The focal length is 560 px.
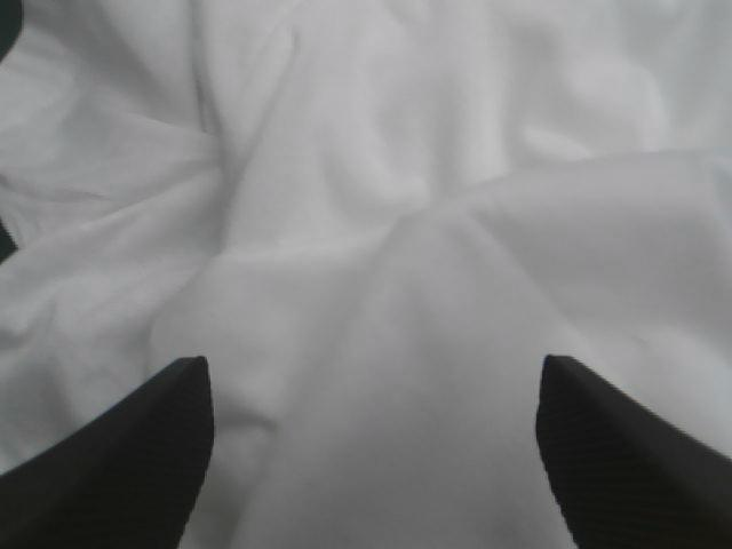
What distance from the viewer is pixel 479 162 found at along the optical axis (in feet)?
0.617

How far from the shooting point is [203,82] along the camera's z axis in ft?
0.608

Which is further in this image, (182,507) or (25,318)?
(25,318)

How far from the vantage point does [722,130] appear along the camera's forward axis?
19.9cm

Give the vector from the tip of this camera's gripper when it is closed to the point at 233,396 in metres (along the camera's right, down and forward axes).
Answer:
(-0.037, 0.008, 0.033)

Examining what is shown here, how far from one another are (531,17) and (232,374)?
0.519ft

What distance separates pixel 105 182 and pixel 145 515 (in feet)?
0.418

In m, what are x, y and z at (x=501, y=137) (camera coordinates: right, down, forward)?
(0.047, -0.038, 0.193)

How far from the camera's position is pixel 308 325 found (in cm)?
16.3

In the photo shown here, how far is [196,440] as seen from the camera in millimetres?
112

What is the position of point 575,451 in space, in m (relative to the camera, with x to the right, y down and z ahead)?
(0.038, 0.037, 0.102)

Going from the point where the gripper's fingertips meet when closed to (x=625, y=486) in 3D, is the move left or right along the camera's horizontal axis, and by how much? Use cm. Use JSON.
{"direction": "right", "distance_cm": 3.8}

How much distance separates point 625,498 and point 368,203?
0.365ft

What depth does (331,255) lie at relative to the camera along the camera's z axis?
168mm

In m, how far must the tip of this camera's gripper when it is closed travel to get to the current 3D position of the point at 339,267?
0.052

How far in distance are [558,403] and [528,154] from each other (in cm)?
10.4

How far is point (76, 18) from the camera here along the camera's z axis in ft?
0.620

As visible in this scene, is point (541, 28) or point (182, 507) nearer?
point (182, 507)

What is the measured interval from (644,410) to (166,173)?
0.154 m

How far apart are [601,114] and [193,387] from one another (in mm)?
164

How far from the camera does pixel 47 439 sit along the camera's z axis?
17.1 centimetres

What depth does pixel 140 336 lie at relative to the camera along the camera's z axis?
174mm

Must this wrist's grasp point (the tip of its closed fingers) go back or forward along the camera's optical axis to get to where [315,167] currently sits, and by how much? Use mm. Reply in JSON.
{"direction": "forward", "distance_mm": 54}

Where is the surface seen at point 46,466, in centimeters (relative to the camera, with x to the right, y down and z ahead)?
(-4.4, 3.0, 7.9)

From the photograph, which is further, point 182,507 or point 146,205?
point 146,205
